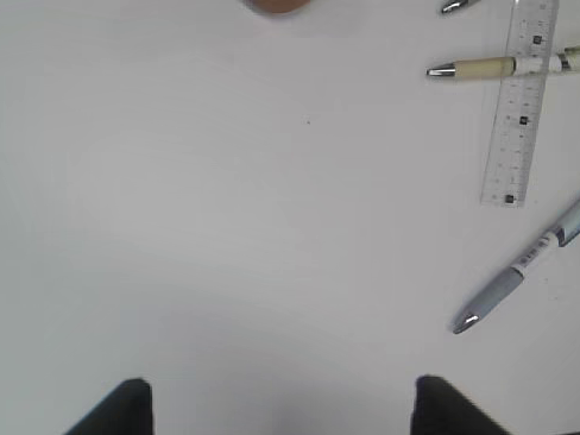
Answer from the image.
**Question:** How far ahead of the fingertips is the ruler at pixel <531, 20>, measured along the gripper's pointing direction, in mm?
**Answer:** 308

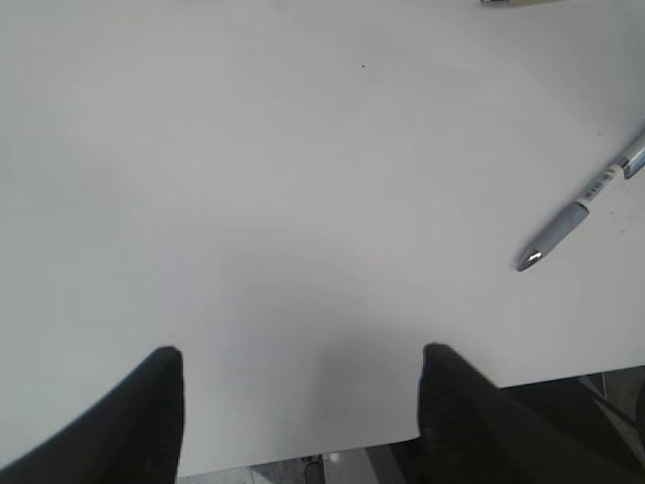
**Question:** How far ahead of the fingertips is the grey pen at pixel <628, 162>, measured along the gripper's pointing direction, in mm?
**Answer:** 240

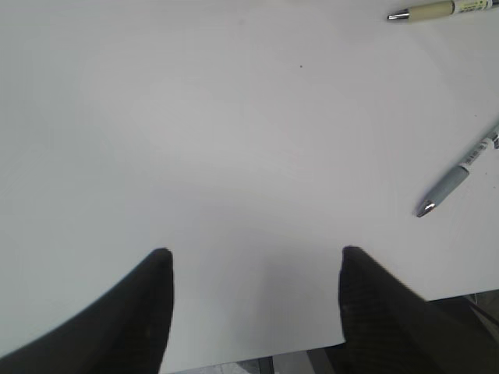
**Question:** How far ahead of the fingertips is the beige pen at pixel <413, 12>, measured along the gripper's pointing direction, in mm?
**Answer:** 257

